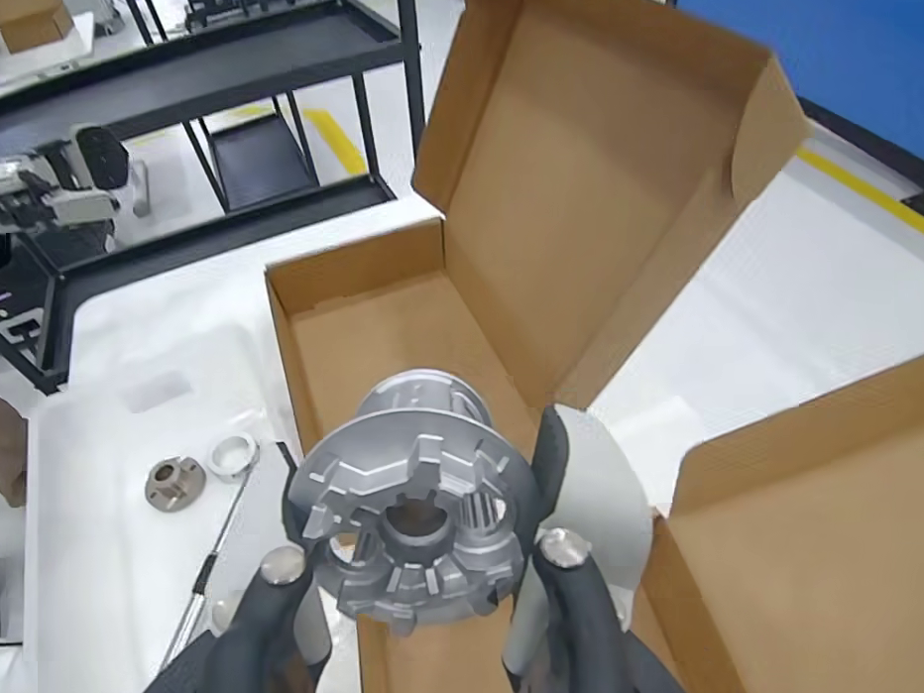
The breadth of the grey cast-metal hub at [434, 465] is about 5.4cm.
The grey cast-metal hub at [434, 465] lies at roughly 9.9cm from the camera.
